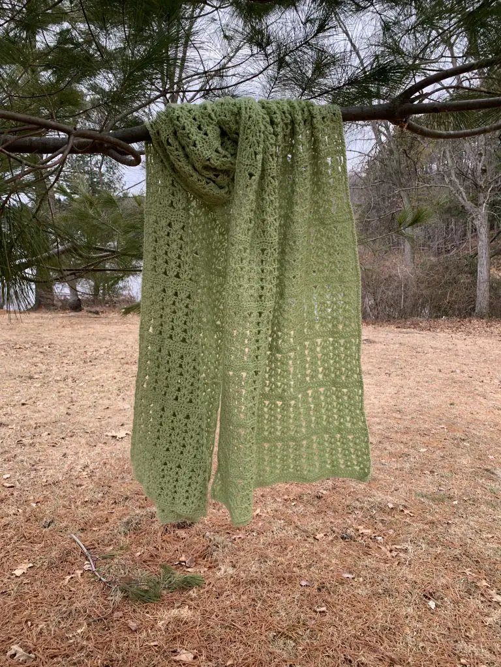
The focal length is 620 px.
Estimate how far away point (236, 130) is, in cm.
120.3
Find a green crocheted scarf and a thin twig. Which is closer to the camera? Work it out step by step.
Green crocheted scarf: at (248, 305), depth ≈ 122.5 cm
Thin twig: at (90, 561), depth ≈ 178.2 cm
Compare the depths: 122.5 < 178.2
Closer to the camera: green crocheted scarf
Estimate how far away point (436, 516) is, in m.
2.03
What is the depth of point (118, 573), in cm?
175.6
